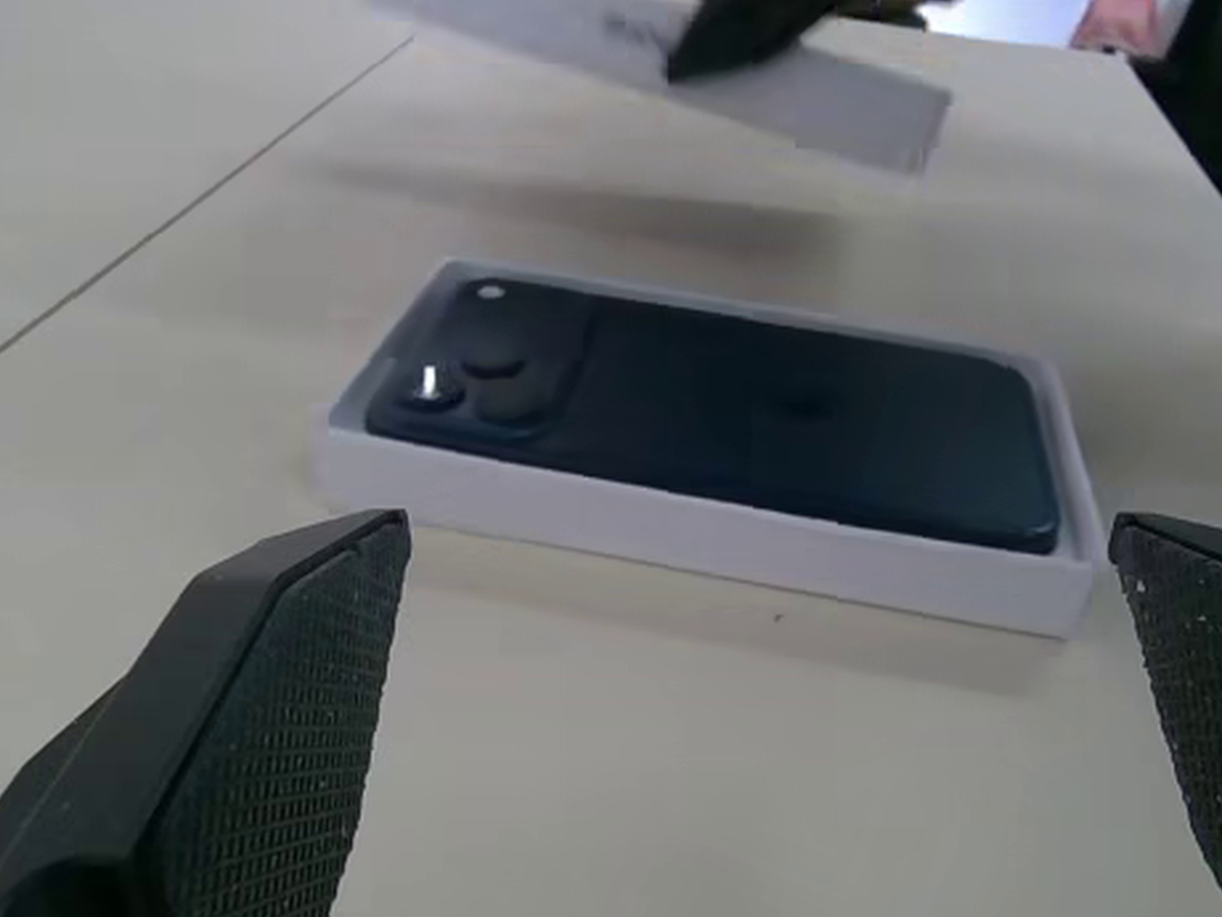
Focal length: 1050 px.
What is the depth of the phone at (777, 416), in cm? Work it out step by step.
True span ≈ 16.0 cm
Edges: (396, 353), (1047, 461)
Span in the image = √((1047 - 396)² + (461 - 353)²) = 660 px
Depth = focal length · true span / span in the image = 1050 · 16.0 / 660 = 25.5 cm
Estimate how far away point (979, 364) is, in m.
0.281
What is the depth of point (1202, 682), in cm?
8.7
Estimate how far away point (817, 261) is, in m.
0.372
